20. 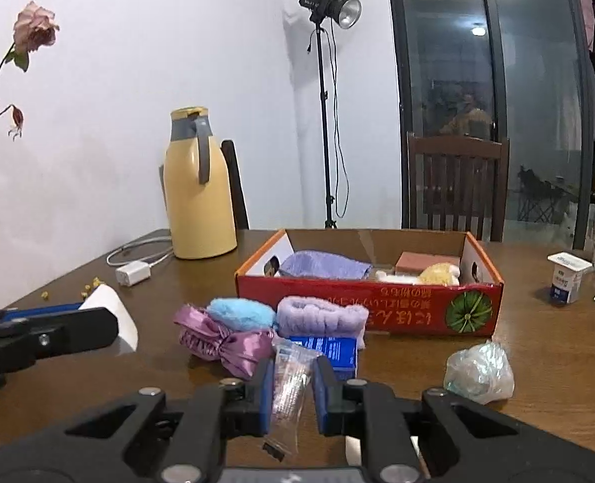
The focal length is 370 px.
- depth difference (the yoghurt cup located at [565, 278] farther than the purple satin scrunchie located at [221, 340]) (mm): 64
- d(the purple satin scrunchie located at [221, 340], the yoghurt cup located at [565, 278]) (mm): 499
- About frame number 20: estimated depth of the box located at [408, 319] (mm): 413
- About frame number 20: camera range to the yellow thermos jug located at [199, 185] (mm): 707
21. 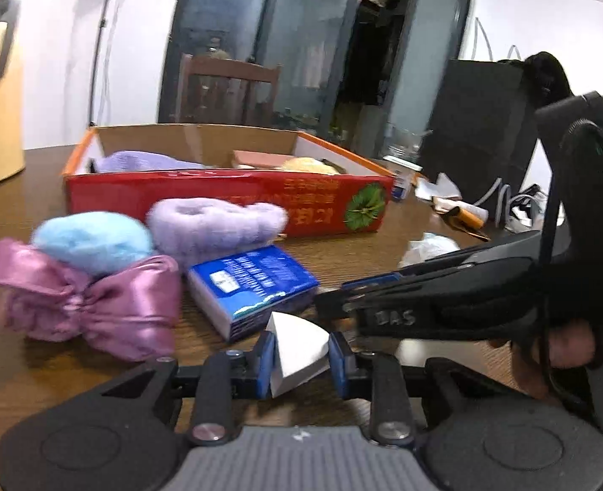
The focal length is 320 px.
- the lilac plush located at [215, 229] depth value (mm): 201
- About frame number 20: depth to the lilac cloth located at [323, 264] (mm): 587
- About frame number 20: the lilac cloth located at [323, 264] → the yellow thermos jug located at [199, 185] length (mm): 301
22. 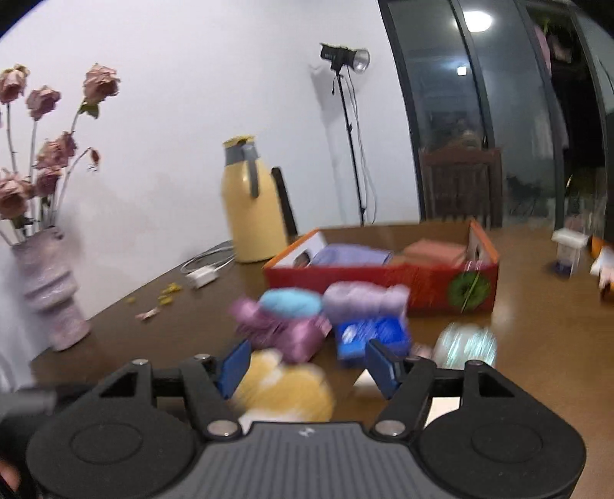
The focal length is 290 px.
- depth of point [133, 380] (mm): 72
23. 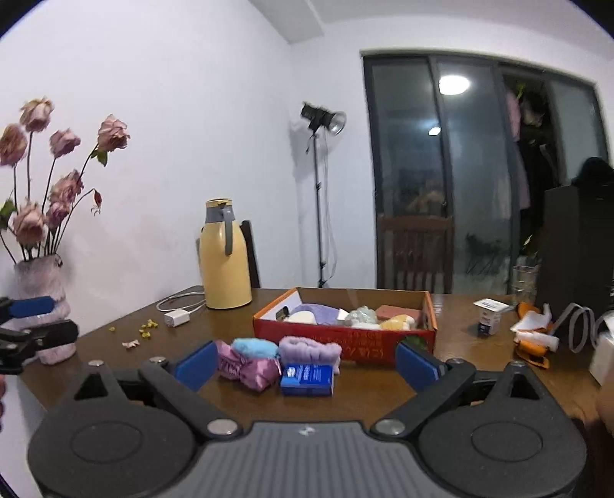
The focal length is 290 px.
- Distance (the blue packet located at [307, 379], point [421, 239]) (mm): 1311
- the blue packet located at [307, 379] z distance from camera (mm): 396
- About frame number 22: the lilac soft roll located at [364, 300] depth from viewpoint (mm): 318
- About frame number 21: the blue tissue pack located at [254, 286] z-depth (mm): 192
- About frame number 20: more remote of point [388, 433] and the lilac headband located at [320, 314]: lilac headband located at [320, 314]
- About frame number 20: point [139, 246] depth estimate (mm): 901
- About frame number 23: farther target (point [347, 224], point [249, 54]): point [347, 224]
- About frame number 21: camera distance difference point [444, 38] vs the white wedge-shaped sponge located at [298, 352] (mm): 2010
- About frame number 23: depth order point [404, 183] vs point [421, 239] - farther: point [404, 183]
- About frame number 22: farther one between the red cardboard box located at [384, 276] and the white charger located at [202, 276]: white charger
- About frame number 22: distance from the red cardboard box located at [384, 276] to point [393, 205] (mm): 1761
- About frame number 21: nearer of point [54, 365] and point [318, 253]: point [54, 365]
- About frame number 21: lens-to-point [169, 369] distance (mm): 87
